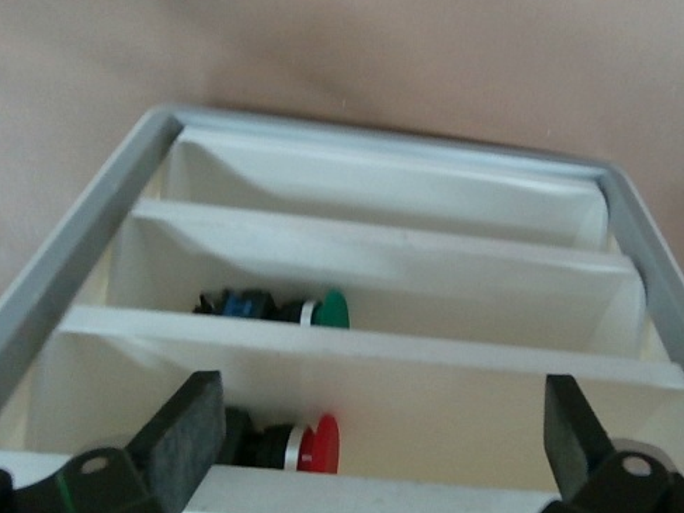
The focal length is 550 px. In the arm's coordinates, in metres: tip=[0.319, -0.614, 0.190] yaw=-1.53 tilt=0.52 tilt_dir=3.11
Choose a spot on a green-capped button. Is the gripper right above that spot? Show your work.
Green-capped button: pixel (320, 312)
Going straight down, the gripper lands at: (413, 112)
Gap right in the picture ≈ -0.045 m
Gap up in the picture ≈ -0.065 m
Picture right, in the arm's axes = (cos(yaw), sin(yaw)) = (cos(-1.53), sin(-1.53)) = (0.041, -0.999)
Picture up, in the arm's axes = (-sin(yaw), cos(yaw)) = (0.999, 0.041)
Move = gap right × picture right + gap up × picture up = -0.045 × (0.041, -0.999) + (-0.065) × (0.999, 0.041) = (-0.067, 0.042) m
Target = tip + move = (0.319, -0.614) + (-0.067, 0.042) = (0.252, -0.572) m
Length of the move = √((-0.067)² + 0.042²) = 0.079 m
Lined up (within 0.02 m)? 0.079 ≥ 0.02, so no
